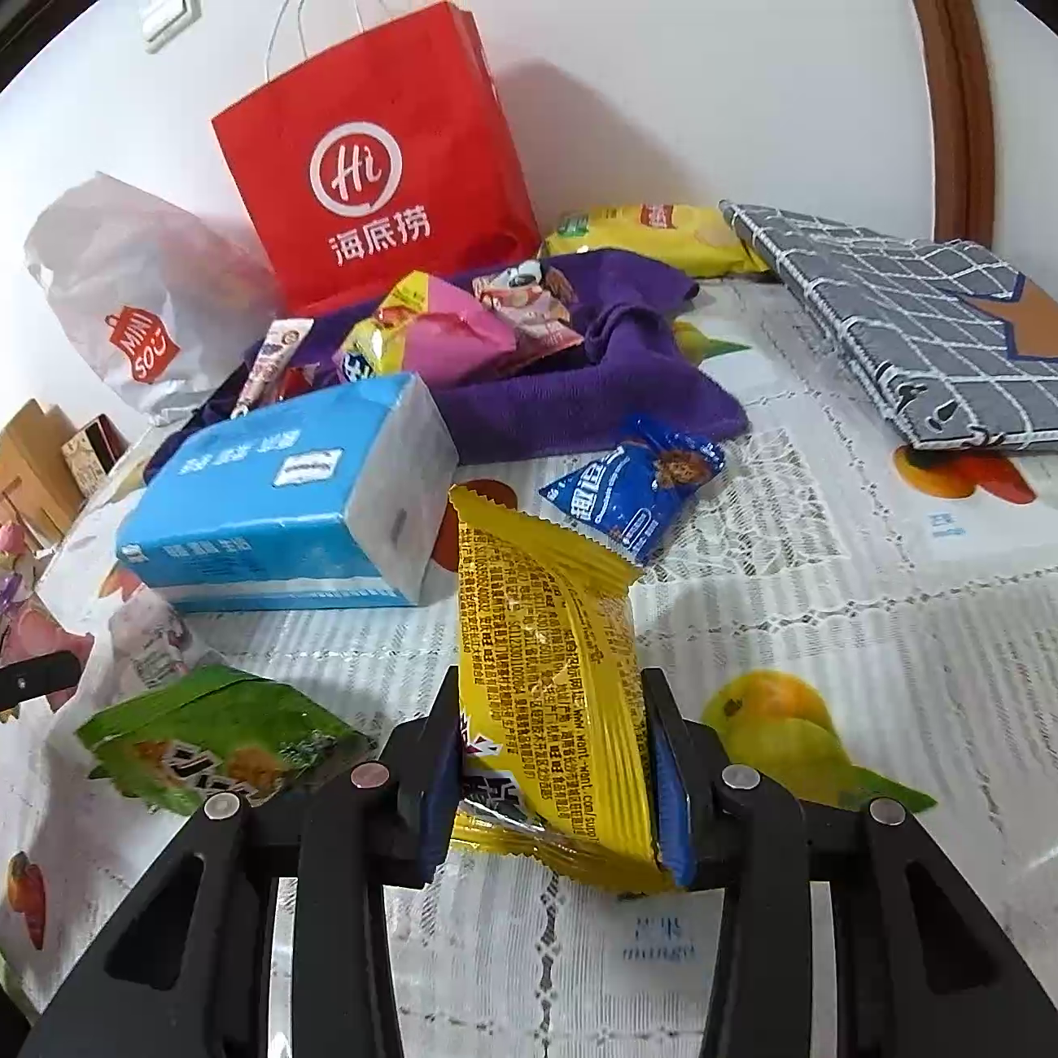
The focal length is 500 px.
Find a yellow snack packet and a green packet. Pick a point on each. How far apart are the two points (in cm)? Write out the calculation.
Yellow snack packet: at (552, 703), depth ≈ 9.0 cm
Green packet: at (190, 740), depth ≈ 10.4 cm
Gap across the image ≈ 10.3 cm
Depth gap = 10.4 - 9.0 = 1.4 cm
Distance = sqrt(gap across the image^2 + depth gap^2) = sqrt(10.3^2 + 1.4^2) = 10.4 cm
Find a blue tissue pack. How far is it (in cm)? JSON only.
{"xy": [312, 501], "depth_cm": 14.9}
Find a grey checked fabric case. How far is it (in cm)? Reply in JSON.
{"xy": [959, 347], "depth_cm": 20.0}
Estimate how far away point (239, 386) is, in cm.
36.1
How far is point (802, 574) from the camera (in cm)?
15.9
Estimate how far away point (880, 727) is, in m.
0.118
